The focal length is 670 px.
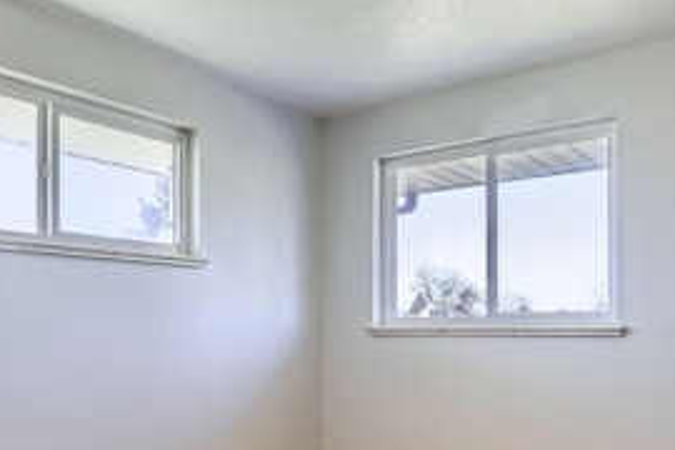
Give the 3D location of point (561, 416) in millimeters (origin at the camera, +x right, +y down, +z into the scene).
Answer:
(1037, 886, 2973)

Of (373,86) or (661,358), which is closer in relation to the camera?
(661,358)

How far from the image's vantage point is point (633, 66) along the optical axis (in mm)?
3000

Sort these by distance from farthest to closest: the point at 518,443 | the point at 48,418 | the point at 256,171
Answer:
the point at 256,171, the point at 518,443, the point at 48,418

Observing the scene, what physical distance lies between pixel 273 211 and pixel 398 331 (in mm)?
948

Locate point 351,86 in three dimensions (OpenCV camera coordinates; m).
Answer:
(0.08, -0.69, 3.59)

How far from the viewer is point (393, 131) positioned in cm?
381

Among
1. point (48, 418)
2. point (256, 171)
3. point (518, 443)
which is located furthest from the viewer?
point (256, 171)

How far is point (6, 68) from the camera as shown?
2.69 m

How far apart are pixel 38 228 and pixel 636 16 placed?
2.51m

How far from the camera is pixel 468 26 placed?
2.86 meters

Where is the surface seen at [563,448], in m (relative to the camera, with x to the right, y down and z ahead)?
(1.05, 1.03, 2.94)

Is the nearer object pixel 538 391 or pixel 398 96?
pixel 538 391

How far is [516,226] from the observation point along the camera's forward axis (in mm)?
3363

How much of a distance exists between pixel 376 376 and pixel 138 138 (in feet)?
5.65

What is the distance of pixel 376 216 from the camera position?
12.6 ft

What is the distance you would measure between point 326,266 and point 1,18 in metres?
2.03

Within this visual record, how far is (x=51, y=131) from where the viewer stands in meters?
2.87

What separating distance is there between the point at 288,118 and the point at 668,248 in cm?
213

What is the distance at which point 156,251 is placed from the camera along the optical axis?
319 cm

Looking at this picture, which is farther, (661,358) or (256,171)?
(256,171)

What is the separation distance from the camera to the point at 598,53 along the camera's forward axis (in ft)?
10.2

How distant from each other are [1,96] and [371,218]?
1891 millimetres
